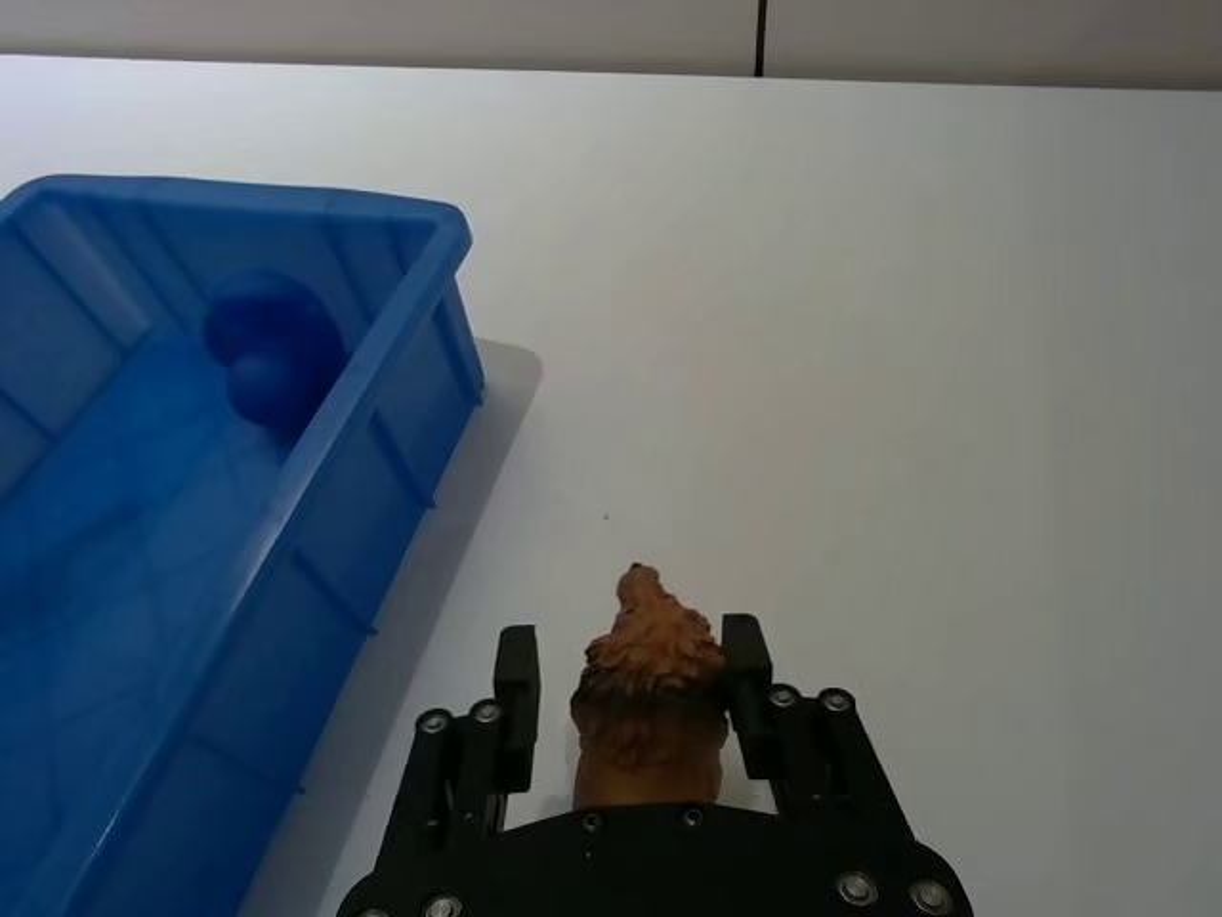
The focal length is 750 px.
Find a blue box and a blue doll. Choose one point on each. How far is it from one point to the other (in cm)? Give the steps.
Blue box: at (436, 226), depth ≈ 23.6 cm
Blue doll: at (268, 344), depth ≈ 26.1 cm
Gap in the image plane ≈ 7.2 cm
Depth gap = 26.1 - 23.6 = 2.5 cm
Straight-line distance = √(gap in the image plane² + depth gap²) = √(7.2² + 2.5²) = 7.6 cm
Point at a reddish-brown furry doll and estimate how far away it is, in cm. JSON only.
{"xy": [650, 690], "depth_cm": 15.7}
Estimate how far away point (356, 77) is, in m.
0.450
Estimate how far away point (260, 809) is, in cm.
18.7
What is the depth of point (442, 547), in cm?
24.7
